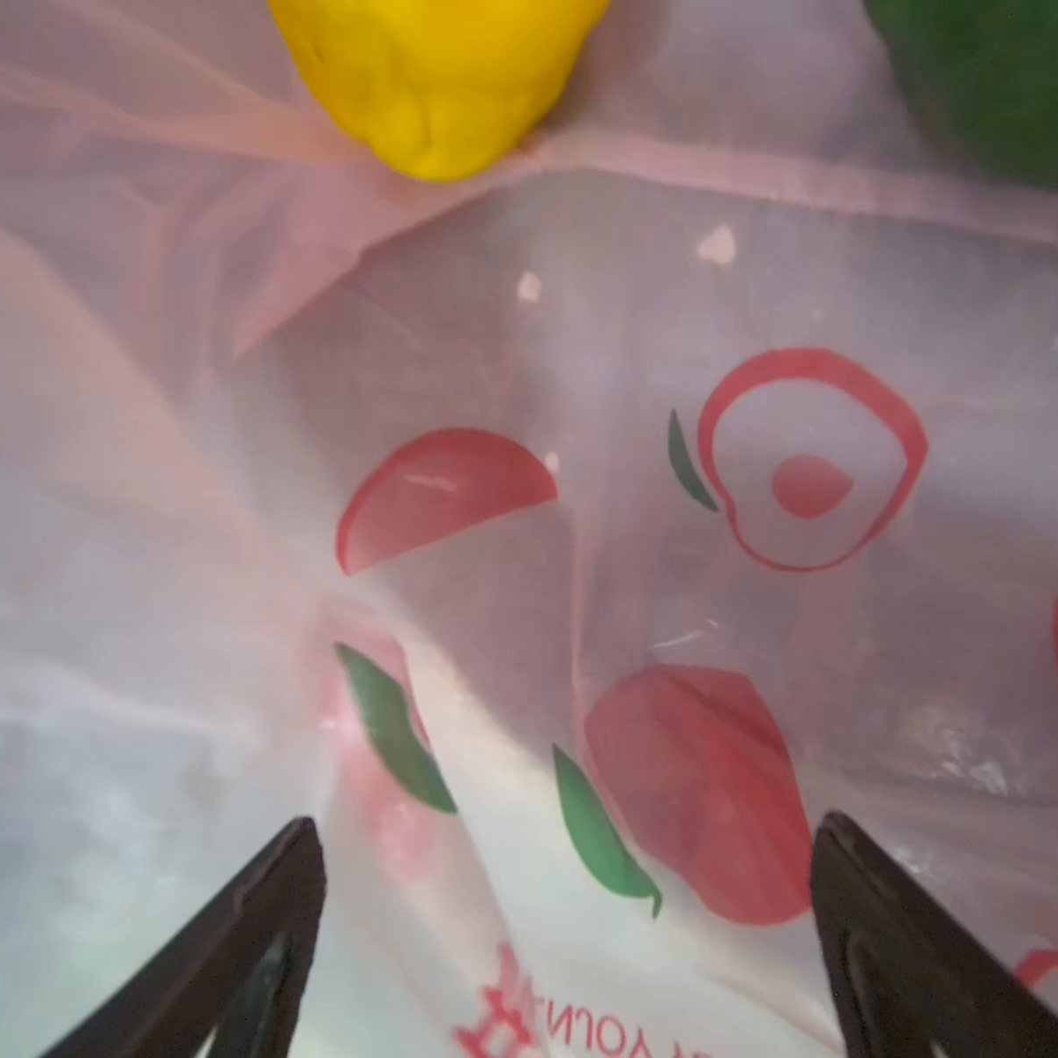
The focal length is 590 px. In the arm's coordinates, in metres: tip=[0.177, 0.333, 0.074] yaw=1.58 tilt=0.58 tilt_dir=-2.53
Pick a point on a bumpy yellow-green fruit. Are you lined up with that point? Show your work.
Bumpy yellow-green fruit: pixel (437, 78)
Where the gripper would land: (635, 729)
Error right in the image ≈ -0.029 m
Error up in the image ≈ 0.132 m
Image right, in the arm's axes = (cos(yaw), sin(yaw)) = (cos(1.58), sin(1.58)) = (-0.009, 1.000)
Image up, in the arm's axes = (-sin(yaw), cos(yaw)) = (-1.000, -0.009)
Move = error right × image right + error up × image up = -0.029 × (-0.009, 1.000) + 0.132 × (-1.000, -0.009) = (-0.132, -0.030) m
Goal = tip + move = (0.177, 0.333) + (-0.132, -0.030) = (0.045, 0.303) m
Length of the move = √((-0.132)² + (-0.030)²) = 0.135 m
Lined up (within 0.02 m)? 0.135 ≥ 0.02, so no
